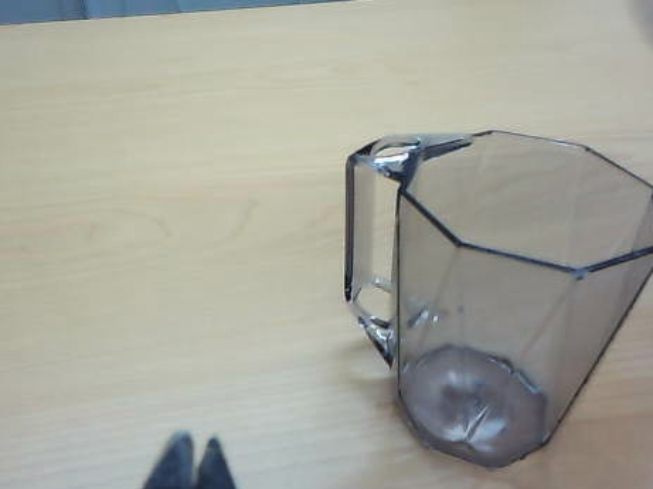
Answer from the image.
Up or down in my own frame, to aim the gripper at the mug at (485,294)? down
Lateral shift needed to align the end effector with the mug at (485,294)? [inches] right by 2.9
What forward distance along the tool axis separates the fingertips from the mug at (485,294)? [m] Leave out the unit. 0.090
